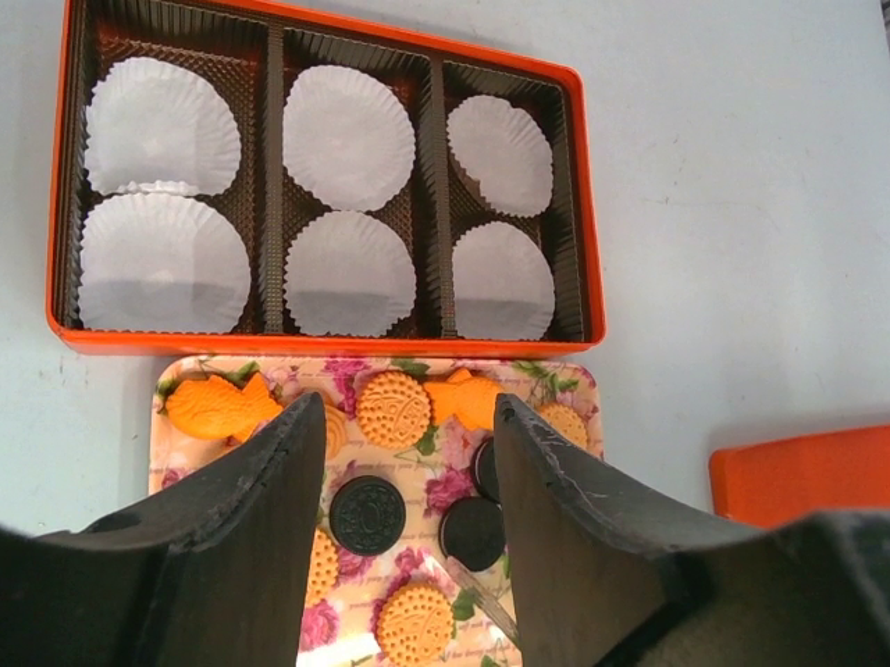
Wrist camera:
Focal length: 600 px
(1) Is 20 centimetres more than the distance from the fingertips to the paper cup at pixel [163, 132]?
Solution: No
(2) What's the approach distance from the fingertips to the orange cookie at pixel [392, 402] (centimetres)? Number only.
Solution: 12.4
(3) After a 3.2 centimetres push forward along its pointing axis, is the end effector still shy of the black cookie at pixel [369, 513]?
Solution: Yes
(4) Operator question: is the black cookie at pixel [369, 513] on the right of the gripper?
Solution: No
